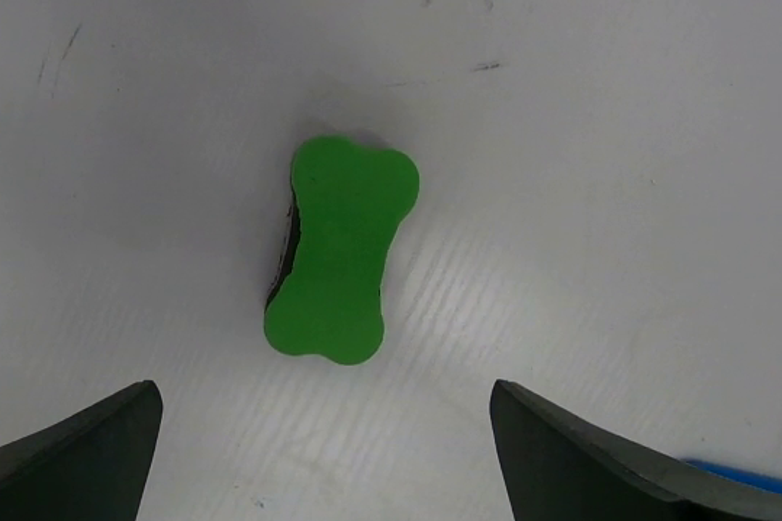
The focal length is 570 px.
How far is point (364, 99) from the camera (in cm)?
18.6
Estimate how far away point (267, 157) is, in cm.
18.9
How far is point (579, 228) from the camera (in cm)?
20.5
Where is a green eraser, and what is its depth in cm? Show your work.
Pixel: (357, 189)
Edges: (323, 355), (360, 146)
Size in pixels = sqrt((360 - 323)^2 + (355 - 146)^2) = 212 px
True size ≈ 6.9 cm
Depth = focal length * true size / size in pixels = 570 * 6.9 / 212 = 18.6 cm
